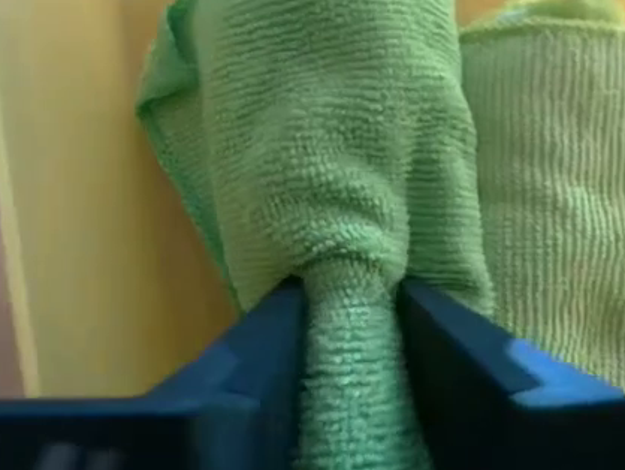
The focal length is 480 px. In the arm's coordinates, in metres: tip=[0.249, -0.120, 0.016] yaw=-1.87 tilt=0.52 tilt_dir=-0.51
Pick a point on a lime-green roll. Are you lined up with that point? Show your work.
Lime-green roll: pixel (349, 280)
Going straight down, the gripper lands at: (351, 296)
Error right in the image ≈ -0.004 m
Error up in the image ≈ 0.003 m
Image right, in the arm's axes = (cos(yaw), sin(yaw)) = (cos(-1.87), sin(-1.87)) = (-0.295, -0.956)
Image up, in the arm's axes = (-sin(yaw), cos(yaw)) = (0.956, -0.295)
Move = error right · image right + error up · image up = -0.004 · (-0.295, -0.956) + 0.003 · (0.956, -0.295) = (0.004, 0.003) m
Target = tip + move = (0.249, -0.120) + (0.004, 0.003) = (0.253, -0.117) m
Distance to move = √(0.004² + 0.003²) = 0.005 m
Lined up (within 0.02 m)? 0.005 < 0.02, so yes
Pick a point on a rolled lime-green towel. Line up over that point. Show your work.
Rolled lime-green towel: pixel (331, 139)
Going straight down, the gripper lands at: (351, 296)
Error right in the image ≈ -0.007 m
Error up in the image ≈ 0.031 m
Image right, in the arm's axes = (cos(yaw), sin(yaw)) = (cos(-1.87), sin(-1.87)) = (-0.295, -0.956)
Image up, in the arm's axes = (-sin(yaw), cos(yaw)) = (0.956, -0.295)
Move = error right · image right + error up · image up = -0.007 · (-0.295, -0.956) + 0.031 · (0.956, -0.295) = (0.032, -0.002) m
Target = tip + move = (0.249, -0.120) + (0.032, -0.002) = (0.281, -0.122) m
Distance to move = √(0.032² + (-0.002)²) = 0.032 m
Lined up already (within 0.02 m)? 0.032 ≥ 0.02, so no
